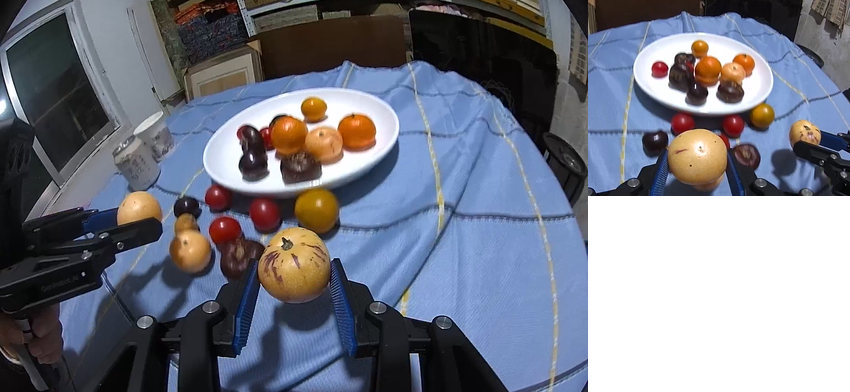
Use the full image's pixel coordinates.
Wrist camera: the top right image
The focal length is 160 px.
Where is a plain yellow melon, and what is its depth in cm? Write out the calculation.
Location: (697, 156)
Endpoints: (667, 157), (727, 157)
Span in pixels = 727 − 667 = 60 px
Actual span ≈ 3.9 cm
Distance = focal length × actual span ÷ span in pixels = 160 × 3.9 ÷ 60 = 10.4 cm
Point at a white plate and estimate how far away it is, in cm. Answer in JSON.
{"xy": [643, 65], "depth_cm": 27.6}
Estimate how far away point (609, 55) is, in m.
0.347
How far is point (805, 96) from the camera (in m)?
0.247
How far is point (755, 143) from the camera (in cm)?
21.4
